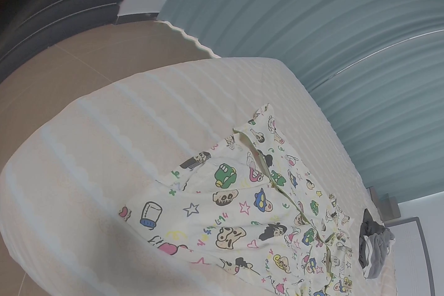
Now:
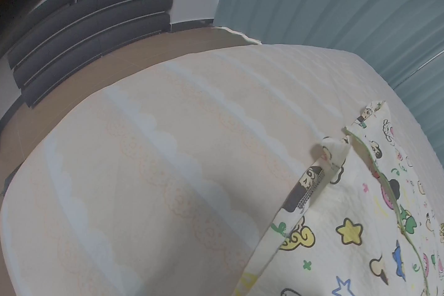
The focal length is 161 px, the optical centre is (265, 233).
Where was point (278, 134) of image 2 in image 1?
[184, 136]
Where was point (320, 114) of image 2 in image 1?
[216, 120]
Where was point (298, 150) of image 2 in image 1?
[196, 144]
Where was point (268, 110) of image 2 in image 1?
[180, 121]
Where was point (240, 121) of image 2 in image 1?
[164, 129]
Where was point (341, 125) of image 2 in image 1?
[231, 127]
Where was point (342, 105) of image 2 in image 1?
[237, 111]
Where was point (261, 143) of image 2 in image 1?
[175, 141]
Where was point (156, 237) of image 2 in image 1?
[124, 185]
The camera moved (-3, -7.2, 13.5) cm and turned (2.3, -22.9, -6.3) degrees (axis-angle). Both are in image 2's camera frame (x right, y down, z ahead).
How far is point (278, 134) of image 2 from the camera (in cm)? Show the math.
Match in image 1: (184, 136)
Lens distortion: too large to triangulate
Depth ≈ 14.2 cm
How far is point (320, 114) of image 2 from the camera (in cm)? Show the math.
Match in image 1: (216, 120)
Lens distortion: too large to triangulate
Depth ≈ 18.3 cm
